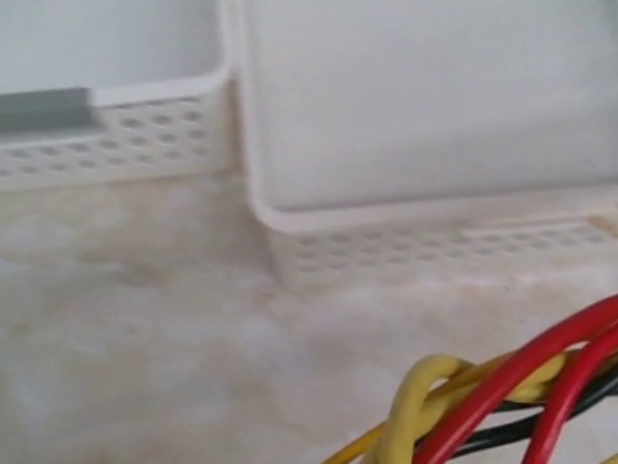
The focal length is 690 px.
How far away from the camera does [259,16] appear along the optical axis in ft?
1.484

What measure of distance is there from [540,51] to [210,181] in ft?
0.734

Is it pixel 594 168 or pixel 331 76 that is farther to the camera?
pixel 331 76

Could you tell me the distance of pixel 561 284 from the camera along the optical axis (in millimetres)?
361

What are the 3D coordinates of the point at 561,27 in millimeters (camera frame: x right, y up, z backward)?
(164, 132, -452)

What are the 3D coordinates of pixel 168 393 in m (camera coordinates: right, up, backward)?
(-0.067, -0.078, -0.330)

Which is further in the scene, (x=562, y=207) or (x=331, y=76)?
(x=331, y=76)

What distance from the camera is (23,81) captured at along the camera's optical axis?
427 millimetres

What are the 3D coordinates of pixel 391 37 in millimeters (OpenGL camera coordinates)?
(52, 121, -446)

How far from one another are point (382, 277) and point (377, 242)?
0.047 meters

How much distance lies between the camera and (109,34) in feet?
1.466

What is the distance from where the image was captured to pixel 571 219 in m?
0.308

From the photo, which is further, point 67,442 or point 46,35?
point 46,35

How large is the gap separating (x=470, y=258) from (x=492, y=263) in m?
0.018

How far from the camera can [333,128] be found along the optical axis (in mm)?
409

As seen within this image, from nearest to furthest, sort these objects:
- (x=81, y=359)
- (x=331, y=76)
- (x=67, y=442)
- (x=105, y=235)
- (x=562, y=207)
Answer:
(x=562, y=207) < (x=67, y=442) < (x=81, y=359) < (x=105, y=235) < (x=331, y=76)

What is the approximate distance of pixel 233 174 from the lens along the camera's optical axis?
395 millimetres

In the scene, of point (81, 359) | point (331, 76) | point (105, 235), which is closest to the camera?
point (81, 359)

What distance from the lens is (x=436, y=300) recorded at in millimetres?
356

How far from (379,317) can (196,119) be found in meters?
0.132

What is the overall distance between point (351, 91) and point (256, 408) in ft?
0.658

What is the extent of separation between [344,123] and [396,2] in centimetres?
10.6

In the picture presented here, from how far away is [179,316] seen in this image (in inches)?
13.82
